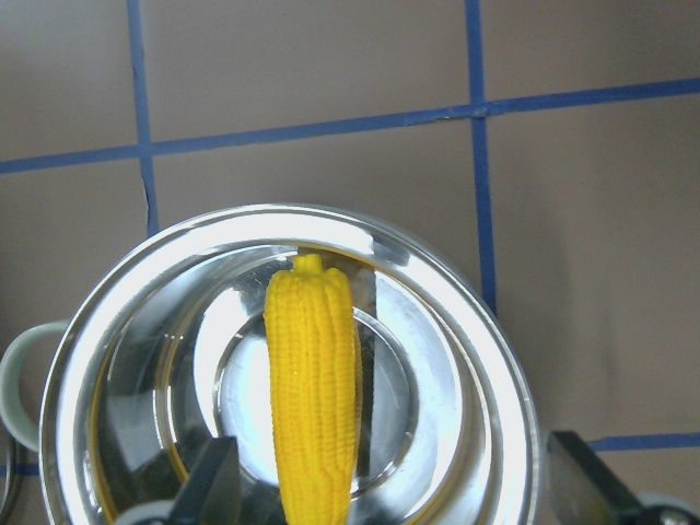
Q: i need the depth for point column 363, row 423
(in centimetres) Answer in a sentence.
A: The camera is separated from point column 363, row 423 by 34.1 centimeters.
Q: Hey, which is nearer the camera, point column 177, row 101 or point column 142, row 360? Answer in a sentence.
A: In this photo, of point column 177, row 101 and point column 142, row 360, the one closer to the camera is point column 142, row 360.
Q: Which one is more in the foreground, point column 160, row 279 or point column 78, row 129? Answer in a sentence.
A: Depth-wise, of point column 160, row 279 and point column 78, row 129, the nearer is point column 160, row 279.
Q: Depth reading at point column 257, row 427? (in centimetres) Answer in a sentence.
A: Measured from the camera, point column 257, row 427 is 33.7 centimeters away.
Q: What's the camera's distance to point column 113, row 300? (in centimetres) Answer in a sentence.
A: The camera's distance to point column 113, row 300 comes out to 24.9 centimeters.
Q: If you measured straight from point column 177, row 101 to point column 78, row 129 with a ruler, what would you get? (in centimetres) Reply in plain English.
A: Straight-line distance, point column 177, row 101 to point column 78, row 129: 8.1 centimeters.
